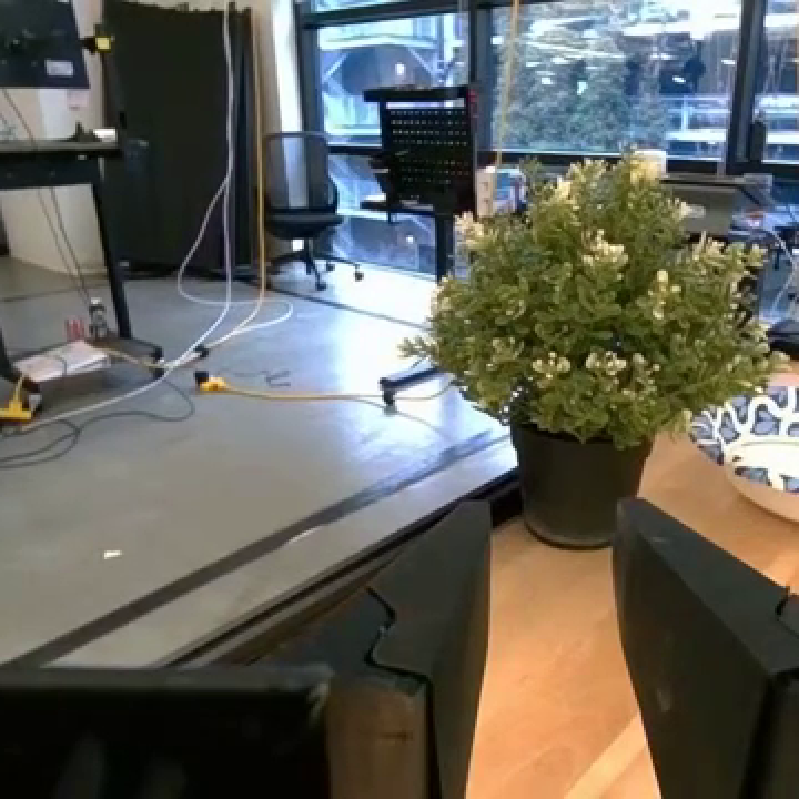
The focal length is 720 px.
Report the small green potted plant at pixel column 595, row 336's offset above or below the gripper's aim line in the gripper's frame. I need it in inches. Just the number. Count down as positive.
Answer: 1.0
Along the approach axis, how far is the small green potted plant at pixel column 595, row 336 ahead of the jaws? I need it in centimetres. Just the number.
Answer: 22.1
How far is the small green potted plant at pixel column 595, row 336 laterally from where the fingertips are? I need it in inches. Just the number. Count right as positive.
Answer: 1.4
